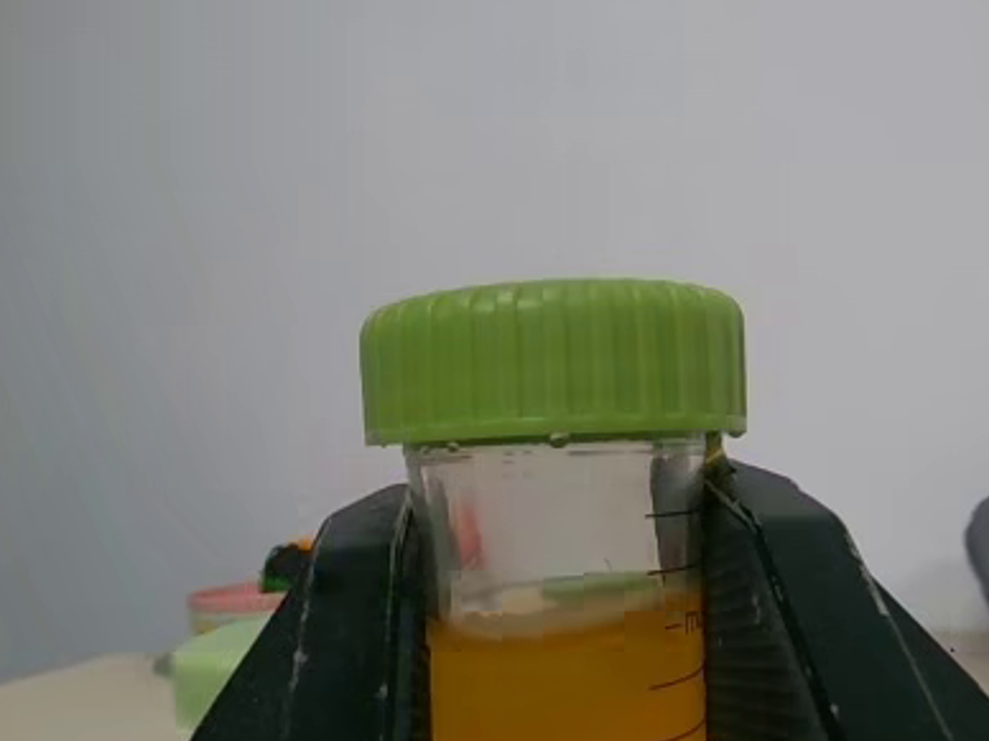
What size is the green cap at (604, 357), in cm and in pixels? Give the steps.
True size ≈ 3.2 cm
Edge pixels: (363, 367), (743, 352)
Size in pixels = √((743 - 363)² + (367 - 352)²) = 380 px
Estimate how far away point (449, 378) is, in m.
0.079
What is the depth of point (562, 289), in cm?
7.7
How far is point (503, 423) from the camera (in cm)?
7.7
